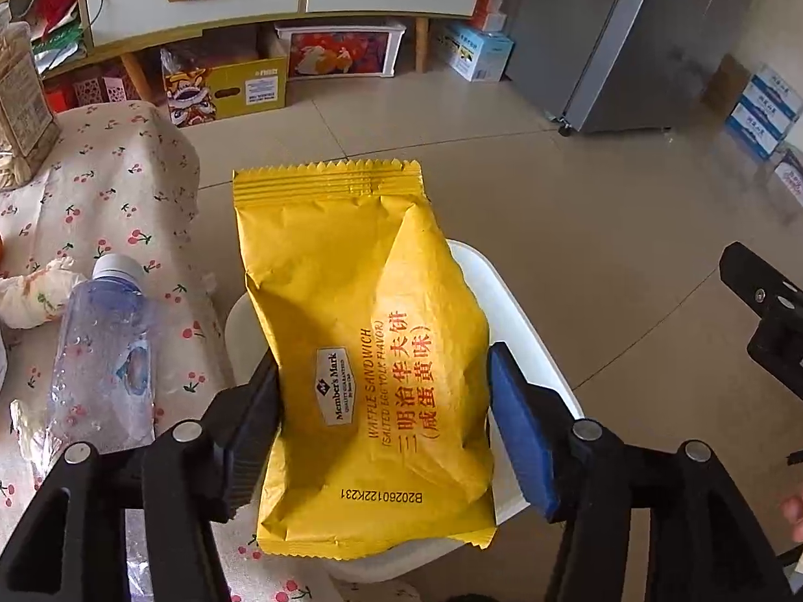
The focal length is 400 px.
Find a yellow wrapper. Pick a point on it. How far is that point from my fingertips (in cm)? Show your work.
Where the fingertips would meet: at (387, 358), depth ≈ 13.1 cm
Yellow wrapper: at (371, 321), depth ≈ 11.1 cm
Ahead = object depth - fingertip depth = 11.1 - 13.1 = -2.0 cm
Right of the fingertips ≈ -0.4 cm
Down from the fingertips ≈ -1.6 cm
Distance = sqrt(ahead^2 + right^2 + down^2) = sqrt((-2.0)^2 + (-0.4)^2 + (-1.6)^2) = 2.6 cm
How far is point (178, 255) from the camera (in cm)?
23.9
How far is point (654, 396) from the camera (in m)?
0.572
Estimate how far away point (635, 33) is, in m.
0.732
